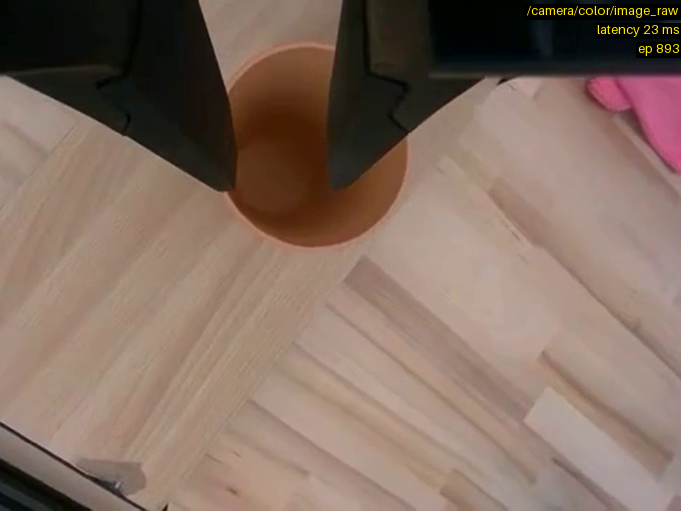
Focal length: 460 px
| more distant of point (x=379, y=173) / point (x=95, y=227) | point (x=95, y=227) |
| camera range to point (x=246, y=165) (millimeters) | 298 |
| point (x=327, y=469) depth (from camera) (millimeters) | 376 |
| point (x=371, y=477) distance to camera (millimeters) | 389 |
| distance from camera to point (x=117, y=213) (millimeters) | 277 |
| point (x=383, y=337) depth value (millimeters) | 382 |
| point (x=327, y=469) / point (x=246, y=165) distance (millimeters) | 253 |
